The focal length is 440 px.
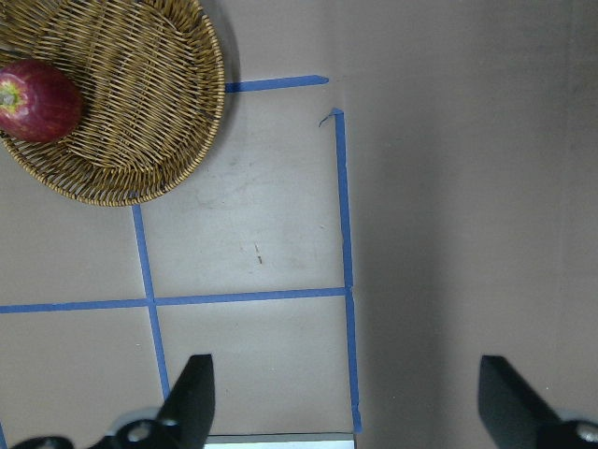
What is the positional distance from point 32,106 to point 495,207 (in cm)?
47.8

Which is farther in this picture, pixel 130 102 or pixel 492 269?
pixel 492 269

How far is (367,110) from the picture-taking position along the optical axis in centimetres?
46.3

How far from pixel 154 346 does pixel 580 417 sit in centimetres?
54.0

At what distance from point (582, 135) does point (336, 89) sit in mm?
263

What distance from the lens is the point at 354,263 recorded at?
50.6 centimetres

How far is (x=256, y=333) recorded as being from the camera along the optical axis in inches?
21.05

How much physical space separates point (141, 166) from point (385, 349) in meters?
0.356

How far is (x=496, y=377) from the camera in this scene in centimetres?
12.5

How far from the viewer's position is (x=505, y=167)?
0.470 m

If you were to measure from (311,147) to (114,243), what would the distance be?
0.258 m

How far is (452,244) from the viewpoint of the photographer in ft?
1.621

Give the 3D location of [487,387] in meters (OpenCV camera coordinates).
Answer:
(0.054, 0.050, 0.132)

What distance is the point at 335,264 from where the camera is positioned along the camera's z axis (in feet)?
1.664

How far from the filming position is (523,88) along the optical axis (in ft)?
1.473

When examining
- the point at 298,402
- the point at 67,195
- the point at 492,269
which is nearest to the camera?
the point at 67,195

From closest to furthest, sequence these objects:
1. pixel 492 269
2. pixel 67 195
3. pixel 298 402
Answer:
pixel 67 195 < pixel 492 269 < pixel 298 402

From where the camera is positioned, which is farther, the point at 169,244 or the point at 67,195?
the point at 169,244

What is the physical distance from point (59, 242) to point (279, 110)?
0.306m

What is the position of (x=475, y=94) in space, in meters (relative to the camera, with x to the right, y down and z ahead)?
(0.175, -0.134, 0.453)

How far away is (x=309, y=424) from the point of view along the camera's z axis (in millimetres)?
564

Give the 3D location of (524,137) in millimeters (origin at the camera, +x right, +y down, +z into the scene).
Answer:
(230, -92, 461)

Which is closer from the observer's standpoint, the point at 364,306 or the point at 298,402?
the point at 364,306
